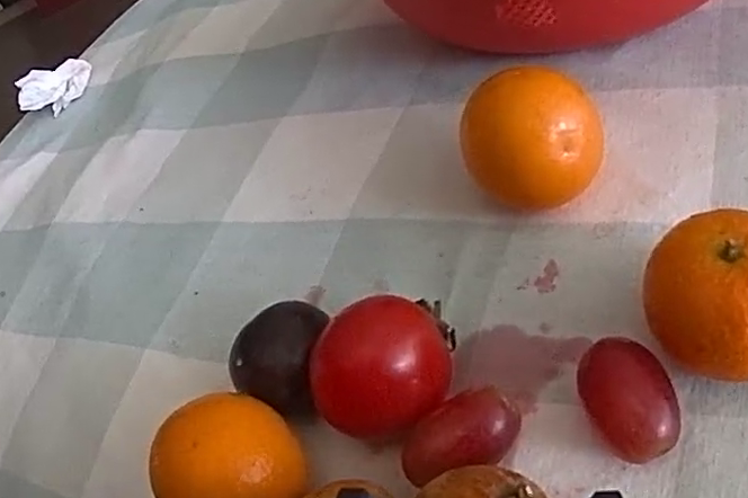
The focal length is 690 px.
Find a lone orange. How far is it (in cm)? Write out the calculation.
Pixel: (532, 135)
Opposite edges: (460, 138), (604, 138)
Span in the image = 604 - 460 = 144 px
Real span ≈ 3.7 cm
Depth = focal length * real span / span in the image = 690 * 3.7 / 144 = 17.7 cm
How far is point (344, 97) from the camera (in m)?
0.249
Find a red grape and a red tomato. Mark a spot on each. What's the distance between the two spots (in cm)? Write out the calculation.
Red grape: at (461, 436), depth ≈ 14.2 cm
Red tomato: at (382, 363), depth ≈ 14.5 cm
Offset across the image ≈ 2.2 cm
Depth offset = 14.5 - 14.2 = 0.3 cm
Straight-line distance = sqrt(offset across the image^2 + depth offset^2) = sqrt(2.2^2 + 0.3^2) = 2.2 cm
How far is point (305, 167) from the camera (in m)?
0.231
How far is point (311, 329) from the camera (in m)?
0.164
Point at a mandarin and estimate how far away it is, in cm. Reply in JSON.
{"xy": [731, 293], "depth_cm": 12.7}
